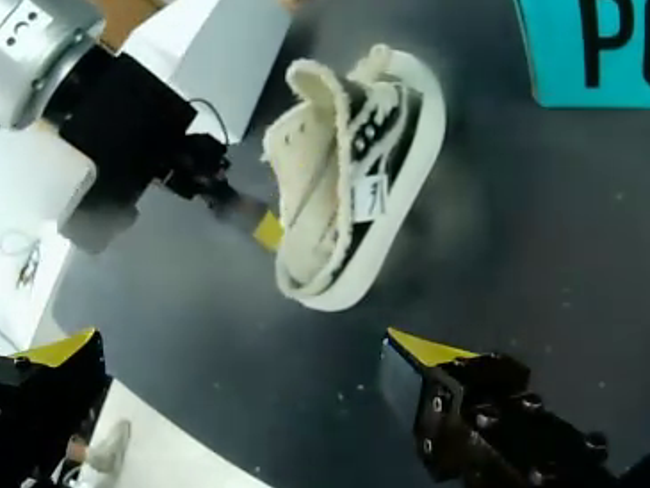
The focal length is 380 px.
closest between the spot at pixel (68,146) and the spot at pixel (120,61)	The spot at pixel (120,61)
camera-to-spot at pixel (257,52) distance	51.6 cm
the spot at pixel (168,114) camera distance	19.3 cm
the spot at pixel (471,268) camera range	28.0 cm
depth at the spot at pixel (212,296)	40.4 cm
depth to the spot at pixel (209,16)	43.2 cm
